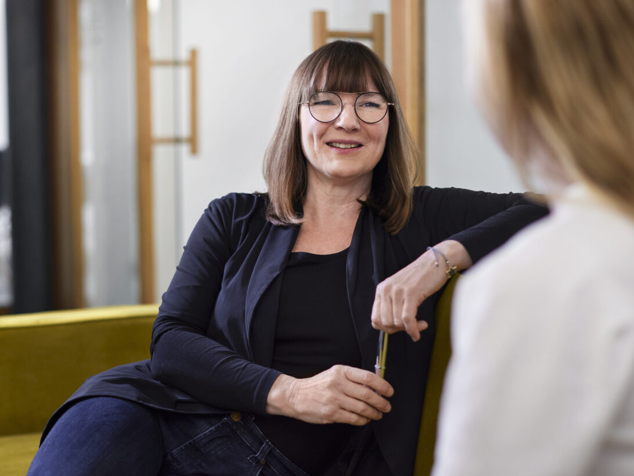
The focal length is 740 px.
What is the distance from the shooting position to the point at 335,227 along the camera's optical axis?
4.94ft

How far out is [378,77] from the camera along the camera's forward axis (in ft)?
4.93

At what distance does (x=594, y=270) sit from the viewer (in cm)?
53

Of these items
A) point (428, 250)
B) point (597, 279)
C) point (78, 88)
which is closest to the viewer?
point (597, 279)

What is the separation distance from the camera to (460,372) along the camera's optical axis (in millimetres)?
547

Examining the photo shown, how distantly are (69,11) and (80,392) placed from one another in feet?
12.5

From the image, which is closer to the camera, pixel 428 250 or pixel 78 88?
pixel 428 250

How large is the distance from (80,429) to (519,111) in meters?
0.95

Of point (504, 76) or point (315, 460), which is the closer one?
point (504, 76)

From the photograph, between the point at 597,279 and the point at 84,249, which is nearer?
the point at 597,279

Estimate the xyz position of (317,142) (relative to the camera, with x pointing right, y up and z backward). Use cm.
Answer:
(0, 19, -149)

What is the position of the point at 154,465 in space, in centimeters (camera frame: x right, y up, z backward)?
(-28, -39, -125)

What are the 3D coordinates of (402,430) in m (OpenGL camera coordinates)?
(0.14, -0.33, -1.26)

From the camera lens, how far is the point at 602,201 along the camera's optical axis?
583mm

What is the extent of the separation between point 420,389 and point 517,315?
789 mm

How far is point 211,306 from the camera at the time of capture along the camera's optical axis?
1494mm

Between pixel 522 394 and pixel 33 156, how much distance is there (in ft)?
16.2

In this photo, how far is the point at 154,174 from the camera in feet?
11.6

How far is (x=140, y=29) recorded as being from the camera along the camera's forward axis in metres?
3.60

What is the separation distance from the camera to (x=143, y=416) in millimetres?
1306

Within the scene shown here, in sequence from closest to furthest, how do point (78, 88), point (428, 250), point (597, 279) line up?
point (597, 279), point (428, 250), point (78, 88)

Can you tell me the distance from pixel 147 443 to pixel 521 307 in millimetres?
906

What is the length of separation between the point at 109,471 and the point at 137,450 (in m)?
0.07
